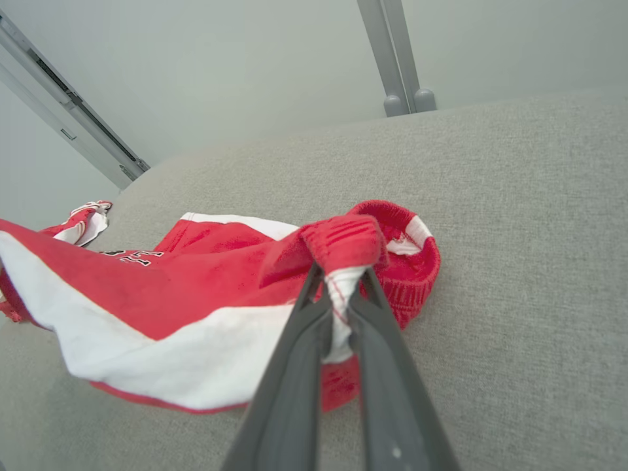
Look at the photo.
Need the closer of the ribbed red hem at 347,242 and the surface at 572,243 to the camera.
ribbed red hem at 347,242
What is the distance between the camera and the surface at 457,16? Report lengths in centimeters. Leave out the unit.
52.4
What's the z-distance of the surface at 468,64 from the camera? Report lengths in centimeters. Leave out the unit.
57.5
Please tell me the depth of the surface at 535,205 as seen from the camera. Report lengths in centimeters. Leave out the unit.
21.1
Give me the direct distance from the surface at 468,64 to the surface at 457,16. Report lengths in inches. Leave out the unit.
3.4
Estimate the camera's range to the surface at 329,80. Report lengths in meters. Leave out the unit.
0.711
